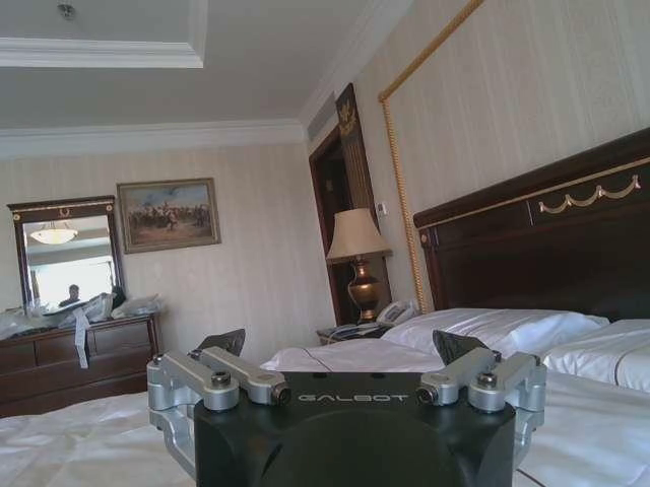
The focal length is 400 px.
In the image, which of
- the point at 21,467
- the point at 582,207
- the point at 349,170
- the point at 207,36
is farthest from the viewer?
the point at 349,170

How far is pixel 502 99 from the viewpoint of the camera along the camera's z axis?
161.7 centimetres

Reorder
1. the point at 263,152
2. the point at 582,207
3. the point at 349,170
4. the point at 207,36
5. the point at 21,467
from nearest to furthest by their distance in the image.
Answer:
the point at 21,467 < the point at 582,207 < the point at 207,36 < the point at 349,170 < the point at 263,152

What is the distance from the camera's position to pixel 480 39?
5.512 ft

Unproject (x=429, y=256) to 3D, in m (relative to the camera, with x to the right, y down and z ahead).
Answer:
(0.582, 0.054, 2.138)

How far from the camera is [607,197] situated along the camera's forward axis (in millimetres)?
1223

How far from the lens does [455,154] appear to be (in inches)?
76.05

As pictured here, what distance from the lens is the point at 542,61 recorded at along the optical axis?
1.419 m

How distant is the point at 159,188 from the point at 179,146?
0.428 metres

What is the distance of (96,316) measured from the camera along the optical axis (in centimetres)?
283.4

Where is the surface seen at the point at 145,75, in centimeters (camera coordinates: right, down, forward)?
(-121.3, -118.5, 273.6)

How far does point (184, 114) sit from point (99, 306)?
173.4 cm

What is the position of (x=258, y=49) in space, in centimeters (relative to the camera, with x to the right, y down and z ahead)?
(-42.1, -133.3, 267.2)

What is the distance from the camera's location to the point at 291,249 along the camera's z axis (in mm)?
3813

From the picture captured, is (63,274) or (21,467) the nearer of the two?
(21,467)

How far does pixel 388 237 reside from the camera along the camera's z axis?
2682 millimetres

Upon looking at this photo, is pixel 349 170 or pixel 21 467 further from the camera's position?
pixel 349 170

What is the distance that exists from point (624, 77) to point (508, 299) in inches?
35.24

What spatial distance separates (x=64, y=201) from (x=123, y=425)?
268.5 cm

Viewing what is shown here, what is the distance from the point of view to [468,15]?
5.659 feet

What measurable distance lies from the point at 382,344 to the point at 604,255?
80.1 centimetres

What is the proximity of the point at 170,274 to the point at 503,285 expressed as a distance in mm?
2721

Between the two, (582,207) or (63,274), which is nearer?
(582,207)
